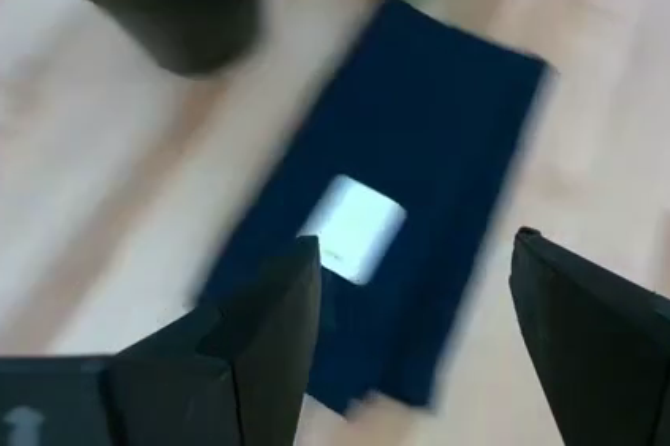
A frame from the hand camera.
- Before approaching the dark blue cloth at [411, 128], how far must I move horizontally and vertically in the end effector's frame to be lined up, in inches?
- Right: 0.6 inches and down: 1.0 inches.
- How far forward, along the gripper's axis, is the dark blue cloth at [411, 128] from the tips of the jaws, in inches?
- 7.6 inches.
